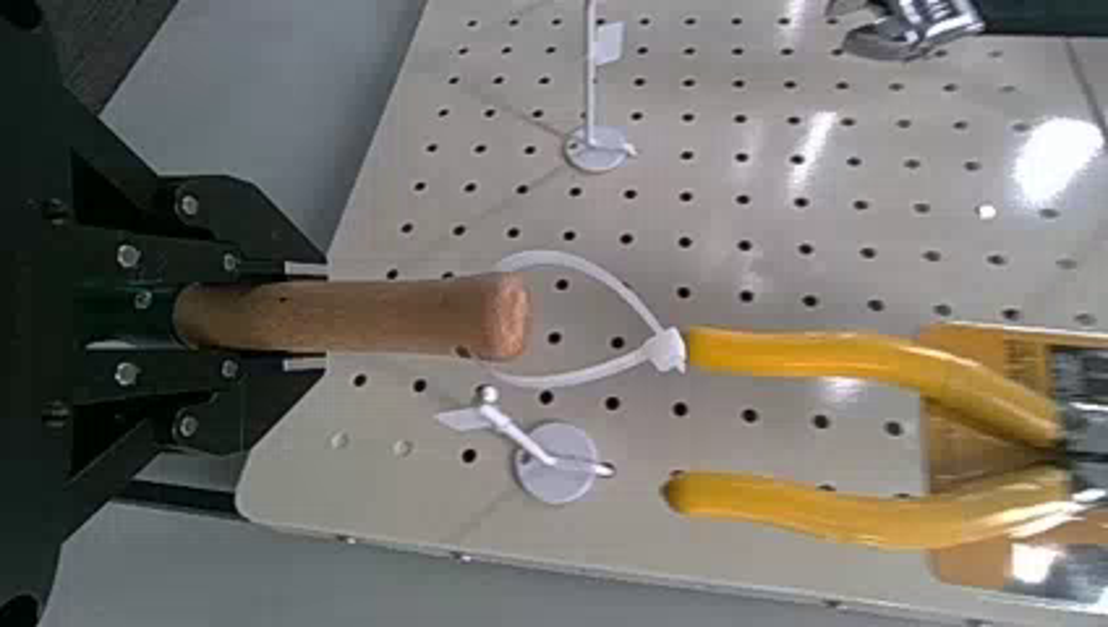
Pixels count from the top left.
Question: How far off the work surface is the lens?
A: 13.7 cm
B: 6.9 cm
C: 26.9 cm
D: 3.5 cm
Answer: C

